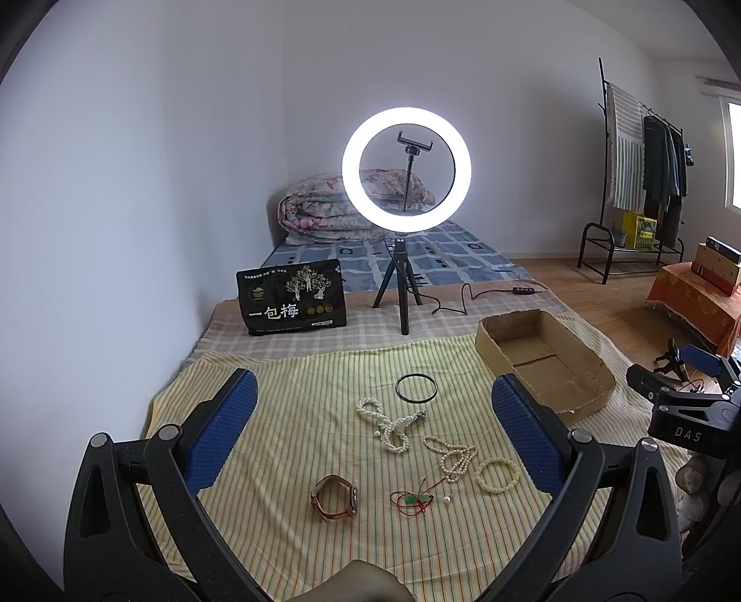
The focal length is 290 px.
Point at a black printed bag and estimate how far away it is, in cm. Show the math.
Location: (291, 296)
Endpoints: (287, 264), (295, 332)
Span in the image = sqrt((295 - 287)^2 + (332 - 264)^2) = 68 px
True span: about 14.9 cm
Distance from the camera = focal length * true span / span in the image = 290 * 14.9 / 68 = 63.5 cm
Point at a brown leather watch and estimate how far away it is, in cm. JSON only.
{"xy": [334, 498], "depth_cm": 28.0}
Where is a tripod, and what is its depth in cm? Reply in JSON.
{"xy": [401, 266], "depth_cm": 61.8}
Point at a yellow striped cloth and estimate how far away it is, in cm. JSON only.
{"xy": [287, 444], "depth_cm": 35.1}
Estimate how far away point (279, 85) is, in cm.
131.6
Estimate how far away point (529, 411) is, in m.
0.079
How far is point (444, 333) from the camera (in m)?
0.598
